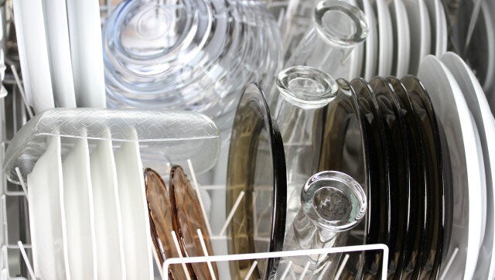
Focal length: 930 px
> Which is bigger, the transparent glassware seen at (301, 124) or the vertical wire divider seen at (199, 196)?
the transparent glassware
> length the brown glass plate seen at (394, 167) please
16.8 centimetres
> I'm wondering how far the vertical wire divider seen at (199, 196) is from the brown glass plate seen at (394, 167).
18.3 centimetres
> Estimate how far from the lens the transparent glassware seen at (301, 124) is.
91.3 centimetres
